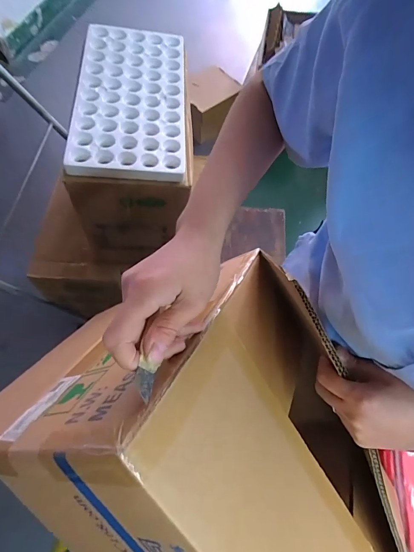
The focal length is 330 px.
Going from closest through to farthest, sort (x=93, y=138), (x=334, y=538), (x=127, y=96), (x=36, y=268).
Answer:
(x=334, y=538)
(x=93, y=138)
(x=127, y=96)
(x=36, y=268)

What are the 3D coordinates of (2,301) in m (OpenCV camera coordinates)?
(-0.826, 0.102, 1.320)

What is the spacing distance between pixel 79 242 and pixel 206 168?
676 mm

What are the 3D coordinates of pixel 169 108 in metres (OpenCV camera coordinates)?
(-0.081, -0.360, 0.703)

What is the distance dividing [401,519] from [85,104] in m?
1.099

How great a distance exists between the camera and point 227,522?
235 mm

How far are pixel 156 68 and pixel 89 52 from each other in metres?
0.160

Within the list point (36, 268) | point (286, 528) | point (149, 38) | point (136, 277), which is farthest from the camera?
point (36, 268)

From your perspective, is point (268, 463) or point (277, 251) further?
point (277, 251)

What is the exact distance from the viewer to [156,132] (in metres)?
0.684

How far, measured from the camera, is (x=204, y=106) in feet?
6.374

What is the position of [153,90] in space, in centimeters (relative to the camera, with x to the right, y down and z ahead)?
(-12.1, -41.7, 73.5)

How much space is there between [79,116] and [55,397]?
1.870 ft

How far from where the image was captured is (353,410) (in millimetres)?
301

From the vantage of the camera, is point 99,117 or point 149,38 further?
point 149,38

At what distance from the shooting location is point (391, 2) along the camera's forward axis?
153mm

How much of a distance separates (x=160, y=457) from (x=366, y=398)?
0.195 meters

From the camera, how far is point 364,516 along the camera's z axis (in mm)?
471

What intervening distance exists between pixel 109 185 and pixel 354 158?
529 millimetres

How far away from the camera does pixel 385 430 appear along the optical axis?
0.300m

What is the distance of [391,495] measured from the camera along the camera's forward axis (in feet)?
2.288

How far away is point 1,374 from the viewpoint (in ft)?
4.388

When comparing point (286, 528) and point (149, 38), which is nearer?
point (286, 528)
